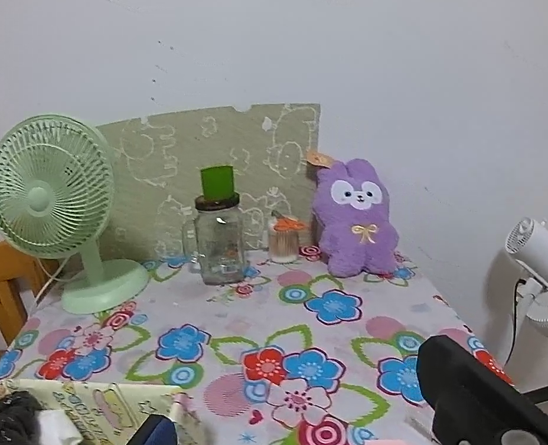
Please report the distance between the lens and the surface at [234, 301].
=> Approximately 54.3 cm
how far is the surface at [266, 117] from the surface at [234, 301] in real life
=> Approximately 34.2 cm
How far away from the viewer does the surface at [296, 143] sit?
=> Approximately 68.4 cm
